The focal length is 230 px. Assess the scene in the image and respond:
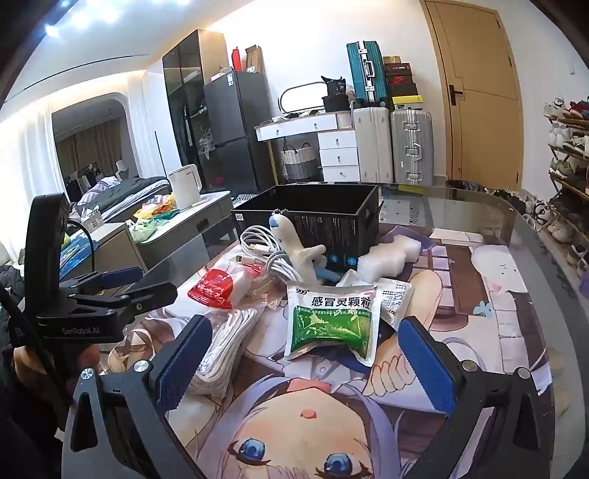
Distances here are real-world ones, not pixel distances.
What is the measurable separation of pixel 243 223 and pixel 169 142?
3.262 meters

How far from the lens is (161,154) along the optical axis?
2673 millimetres

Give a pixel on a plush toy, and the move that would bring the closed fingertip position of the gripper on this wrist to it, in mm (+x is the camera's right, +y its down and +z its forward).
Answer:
(295, 243), offset (-12, -48, 107)

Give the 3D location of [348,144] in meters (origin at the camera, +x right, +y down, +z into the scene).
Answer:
(0.373, -0.952, 1.760)

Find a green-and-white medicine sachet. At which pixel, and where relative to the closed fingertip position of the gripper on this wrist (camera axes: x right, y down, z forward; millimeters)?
(331, 321), offset (20, 16, 44)

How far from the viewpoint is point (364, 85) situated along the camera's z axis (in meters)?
1.421

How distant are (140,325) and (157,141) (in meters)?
3.583

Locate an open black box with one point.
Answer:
[313, 206]

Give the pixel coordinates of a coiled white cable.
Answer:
[265, 251]

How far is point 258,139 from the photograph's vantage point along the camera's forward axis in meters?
2.068

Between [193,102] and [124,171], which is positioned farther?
[124,171]

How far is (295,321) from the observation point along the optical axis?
0.590 ft

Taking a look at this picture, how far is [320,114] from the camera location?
1.697 m

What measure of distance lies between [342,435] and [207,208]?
1111 millimetres

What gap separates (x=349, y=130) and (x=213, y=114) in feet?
5.047

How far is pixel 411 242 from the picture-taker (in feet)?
0.831

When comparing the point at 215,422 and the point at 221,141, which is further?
the point at 221,141

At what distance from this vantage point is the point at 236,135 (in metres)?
2.064

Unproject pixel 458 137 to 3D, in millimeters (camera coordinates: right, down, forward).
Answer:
(1518, -1164, 1628)

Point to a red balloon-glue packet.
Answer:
(214, 287)

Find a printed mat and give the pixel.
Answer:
(497, 332)

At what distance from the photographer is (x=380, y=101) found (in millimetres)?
1468

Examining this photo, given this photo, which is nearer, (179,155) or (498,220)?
(498,220)
